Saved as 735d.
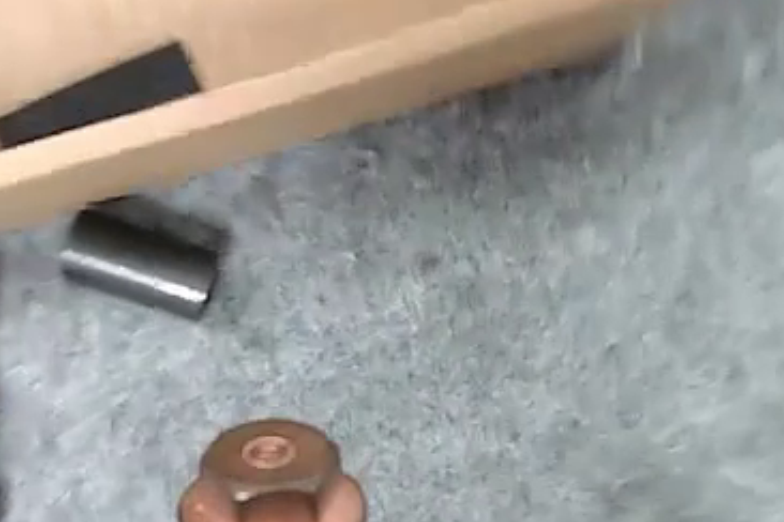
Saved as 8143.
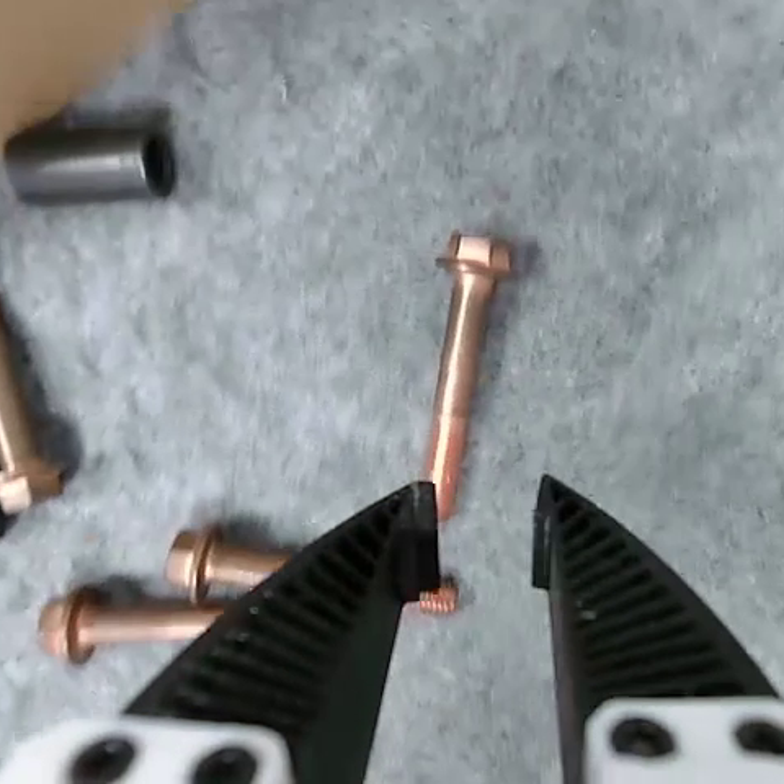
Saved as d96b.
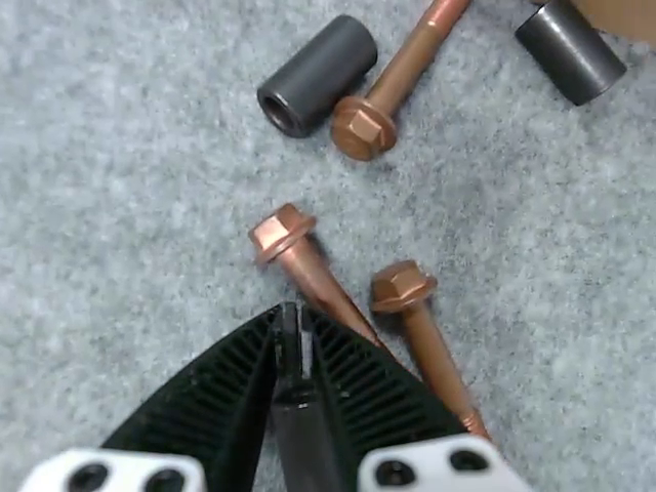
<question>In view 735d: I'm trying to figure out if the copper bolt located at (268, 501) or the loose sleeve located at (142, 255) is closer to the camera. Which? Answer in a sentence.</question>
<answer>The copper bolt located at (268, 501) and the loose sleeve located at (142, 255) differ in depth, and the closer of them is the copper bolt.</answer>
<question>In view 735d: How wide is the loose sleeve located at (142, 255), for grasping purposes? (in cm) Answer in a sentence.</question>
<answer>From the image, the width of the loose sleeve located at (142, 255) is estimated at 3.6cm.</answer>
